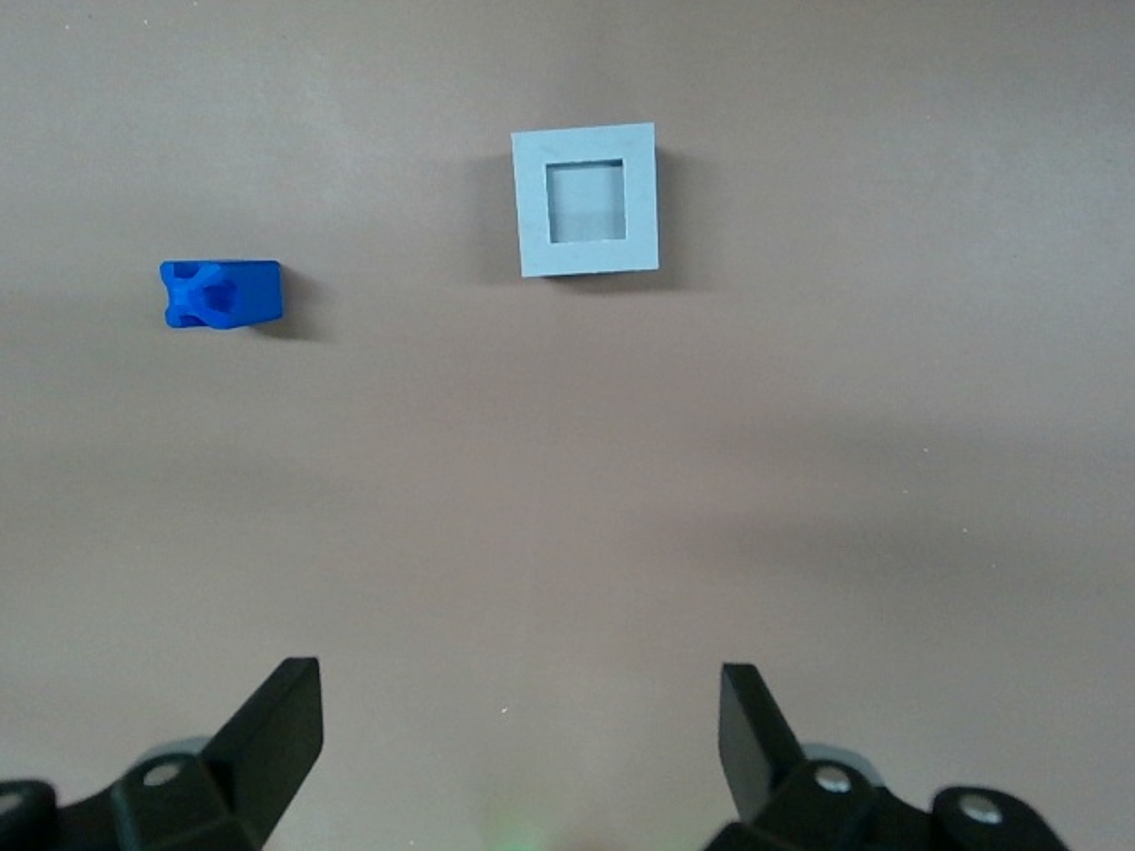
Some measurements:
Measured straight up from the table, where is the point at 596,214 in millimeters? About 63 mm
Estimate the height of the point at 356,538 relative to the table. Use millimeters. About 0 mm
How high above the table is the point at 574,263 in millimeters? About 66 mm
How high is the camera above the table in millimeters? About 539 mm
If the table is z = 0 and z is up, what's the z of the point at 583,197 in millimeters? About 64 mm
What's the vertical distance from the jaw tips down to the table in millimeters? About 401 mm
